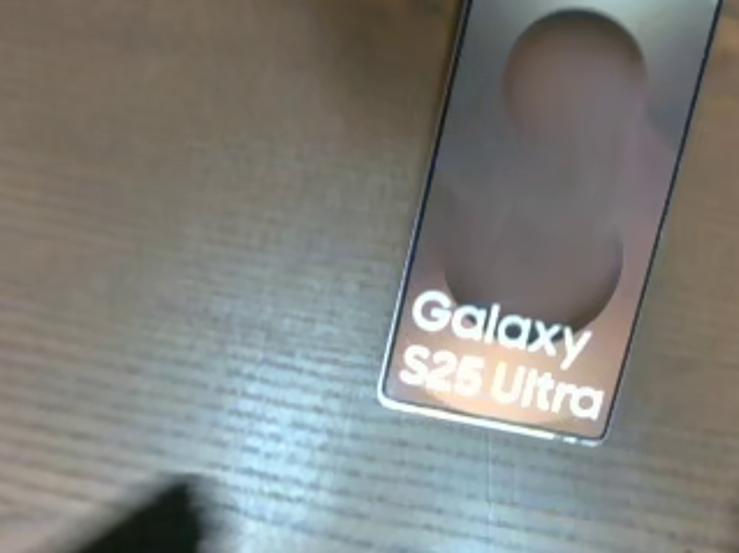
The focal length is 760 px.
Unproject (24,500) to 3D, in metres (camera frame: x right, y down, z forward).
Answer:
(-0.110, 0.072, 0.264)

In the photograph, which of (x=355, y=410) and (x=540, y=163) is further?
(x=355, y=410)

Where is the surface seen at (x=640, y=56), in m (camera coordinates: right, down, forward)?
(0.082, -0.067, 0.217)

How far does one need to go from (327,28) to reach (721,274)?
150mm

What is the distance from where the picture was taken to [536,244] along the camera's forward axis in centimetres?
23.1

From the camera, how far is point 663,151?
223 millimetres

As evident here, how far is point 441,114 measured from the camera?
22.9 cm

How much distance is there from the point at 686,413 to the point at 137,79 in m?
0.208

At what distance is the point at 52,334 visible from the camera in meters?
0.253

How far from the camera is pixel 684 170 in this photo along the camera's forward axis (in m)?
0.233

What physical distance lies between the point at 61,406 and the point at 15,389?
15 mm

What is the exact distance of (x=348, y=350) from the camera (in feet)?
0.820

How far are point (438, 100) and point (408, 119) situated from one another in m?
0.011

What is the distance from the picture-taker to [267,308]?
248 millimetres

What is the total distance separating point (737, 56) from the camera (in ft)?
0.738

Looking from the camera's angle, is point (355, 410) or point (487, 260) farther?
point (355, 410)

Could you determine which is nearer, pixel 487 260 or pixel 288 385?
pixel 487 260

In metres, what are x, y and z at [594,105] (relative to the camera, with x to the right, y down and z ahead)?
(0.069, -0.053, 0.222)

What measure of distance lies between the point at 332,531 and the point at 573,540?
3.30 inches

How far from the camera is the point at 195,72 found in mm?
235

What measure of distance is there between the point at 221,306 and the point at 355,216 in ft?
0.168
